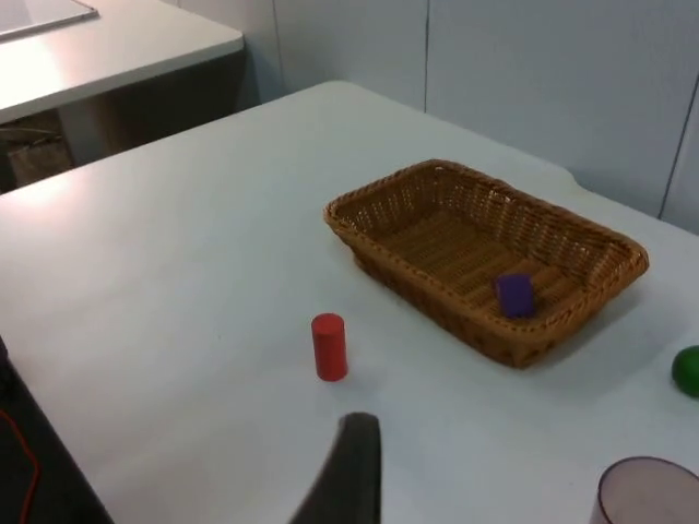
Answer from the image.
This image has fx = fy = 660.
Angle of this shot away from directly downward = 54 degrees
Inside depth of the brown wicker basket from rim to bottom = 5.7 centimeters
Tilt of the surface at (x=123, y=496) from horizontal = 0 degrees
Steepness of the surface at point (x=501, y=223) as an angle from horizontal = 76 degrees
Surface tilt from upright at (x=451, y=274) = 89 degrees
